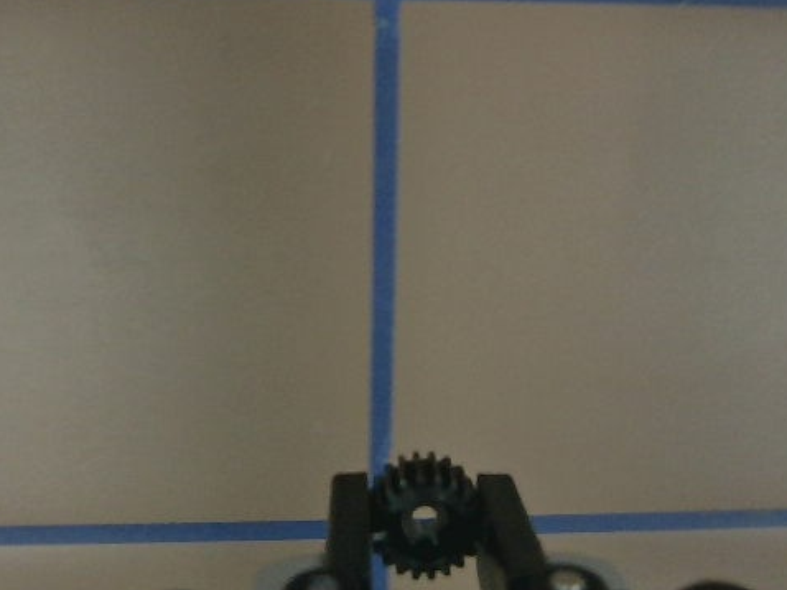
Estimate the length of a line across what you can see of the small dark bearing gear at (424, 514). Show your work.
Real size ≈ 2.3 cm
Edges: (421, 458), (429, 577)
Size in the image = √((429 - 421)² + (577 - 458)²) = 119 px
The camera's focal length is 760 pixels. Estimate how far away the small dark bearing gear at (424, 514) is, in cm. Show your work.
Depth = focal length × real size / size in the image = 760 × 2.3 / 119 = 14.7 cm
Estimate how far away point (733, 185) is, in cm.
32.2
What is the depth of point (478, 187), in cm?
31.7
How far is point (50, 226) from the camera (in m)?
0.31
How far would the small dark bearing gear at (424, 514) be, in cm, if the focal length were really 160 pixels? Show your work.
Depth = focal length × real size / size in the image = 160 × 2.3 / 119 = 3.1 cm
